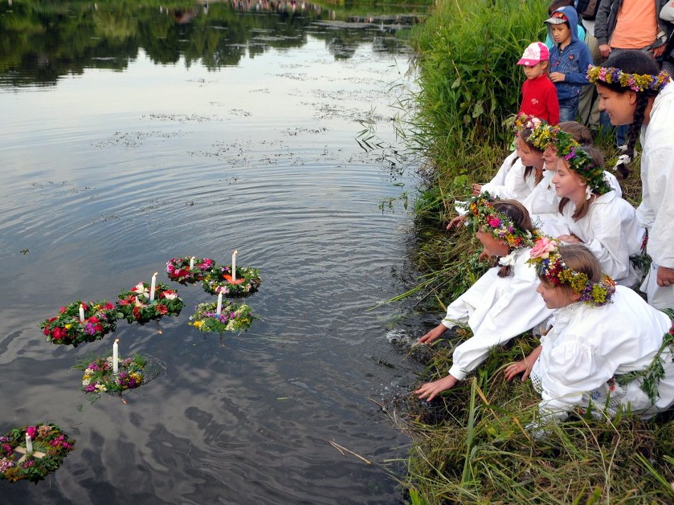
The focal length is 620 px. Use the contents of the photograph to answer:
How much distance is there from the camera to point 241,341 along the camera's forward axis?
5.71 metres

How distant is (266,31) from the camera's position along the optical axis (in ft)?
92.5

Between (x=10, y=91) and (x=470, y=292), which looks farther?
(x=10, y=91)

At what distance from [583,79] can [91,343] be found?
5804mm

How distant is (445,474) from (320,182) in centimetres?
673

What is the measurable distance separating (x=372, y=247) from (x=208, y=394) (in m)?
3.27

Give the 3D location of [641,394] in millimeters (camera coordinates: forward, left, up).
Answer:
(3539, -1733, -809)

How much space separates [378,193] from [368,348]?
4.47m

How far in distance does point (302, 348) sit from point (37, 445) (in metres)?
2.22

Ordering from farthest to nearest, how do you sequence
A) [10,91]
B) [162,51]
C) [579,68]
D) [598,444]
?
1. [162,51]
2. [10,91]
3. [579,68]
4. [598,444]

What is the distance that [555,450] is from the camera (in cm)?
358

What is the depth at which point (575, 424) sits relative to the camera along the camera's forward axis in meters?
3.57

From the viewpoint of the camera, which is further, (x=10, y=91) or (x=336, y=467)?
(x=10, y=91)

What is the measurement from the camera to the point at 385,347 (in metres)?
5.56

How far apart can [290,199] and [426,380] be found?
4.74 m

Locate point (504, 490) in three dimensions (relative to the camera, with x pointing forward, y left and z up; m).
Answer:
(3.38, -0.91, -1.29)

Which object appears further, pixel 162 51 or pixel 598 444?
pixel 162 51

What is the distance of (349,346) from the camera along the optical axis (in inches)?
220

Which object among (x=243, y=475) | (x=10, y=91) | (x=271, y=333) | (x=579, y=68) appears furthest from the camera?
(x=10, y=91)

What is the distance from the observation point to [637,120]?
13.3 ft

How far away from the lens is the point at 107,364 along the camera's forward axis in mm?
5233

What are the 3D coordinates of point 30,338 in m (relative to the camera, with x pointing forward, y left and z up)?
(5.70, 2.80, -0.78)

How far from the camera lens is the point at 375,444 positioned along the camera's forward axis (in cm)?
441
